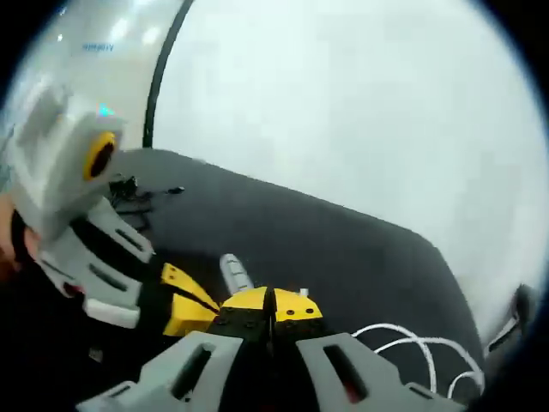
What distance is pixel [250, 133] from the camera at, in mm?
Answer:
Approx. 513 mm
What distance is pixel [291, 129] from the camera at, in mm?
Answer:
Approx. 447 mm
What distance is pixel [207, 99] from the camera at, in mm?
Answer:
Approx. 557 mm
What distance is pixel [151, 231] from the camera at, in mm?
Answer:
Approx. 197 mm
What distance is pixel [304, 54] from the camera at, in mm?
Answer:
Approx. 360 mm
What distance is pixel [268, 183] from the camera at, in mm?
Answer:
Approx. 514 mm
